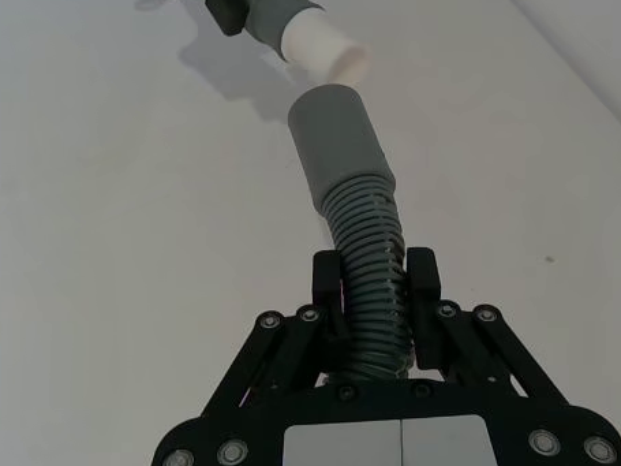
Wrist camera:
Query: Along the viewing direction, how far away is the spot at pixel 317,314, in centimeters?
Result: 15.2 cm
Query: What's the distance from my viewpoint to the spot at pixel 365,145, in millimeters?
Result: 176 mm
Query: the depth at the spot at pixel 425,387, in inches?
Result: 4.6 in
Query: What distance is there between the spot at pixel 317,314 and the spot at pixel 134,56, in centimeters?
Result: 28.3 cm
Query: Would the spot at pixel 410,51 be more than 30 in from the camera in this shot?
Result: no
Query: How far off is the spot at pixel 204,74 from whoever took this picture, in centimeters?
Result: 36.2 cm
